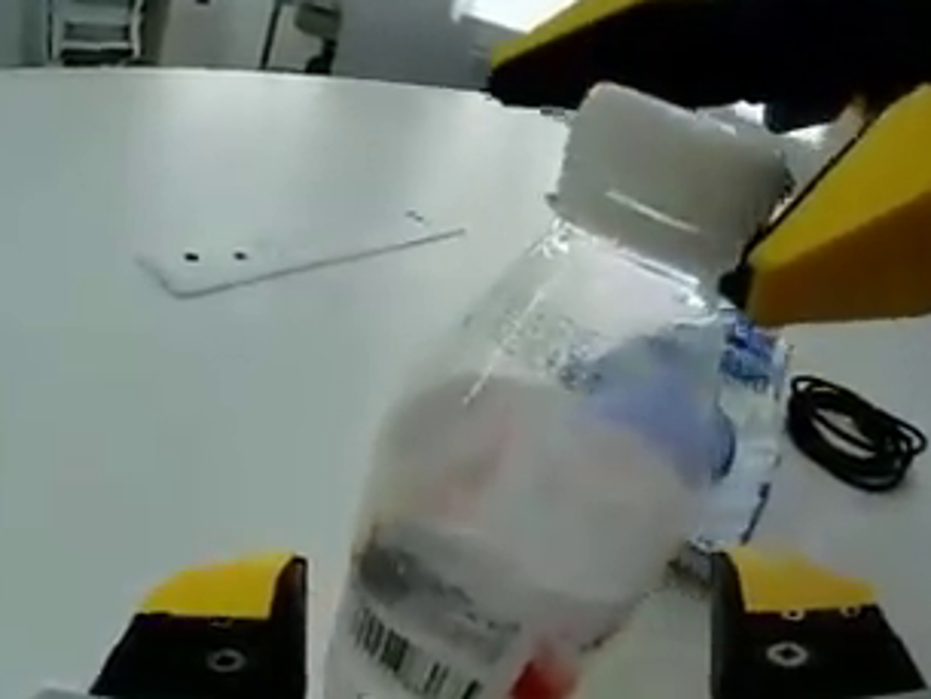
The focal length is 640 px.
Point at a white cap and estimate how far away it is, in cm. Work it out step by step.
Location: (663, 178)
Opposite edges: (643, 251), (695, 114)
Apparent size = √((695 − 643)² + (251 − 114)²) = 147 px
True size ≈ 1.9 cm
Depth = focal length × true size ÷ apparent size = 640 × 1.9 ÷ 147 = 8.3 cm
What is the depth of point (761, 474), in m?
0.314
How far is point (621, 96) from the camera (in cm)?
8.3
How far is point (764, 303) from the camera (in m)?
0.069
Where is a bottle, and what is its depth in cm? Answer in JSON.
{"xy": [557, 444], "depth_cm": 8.5}
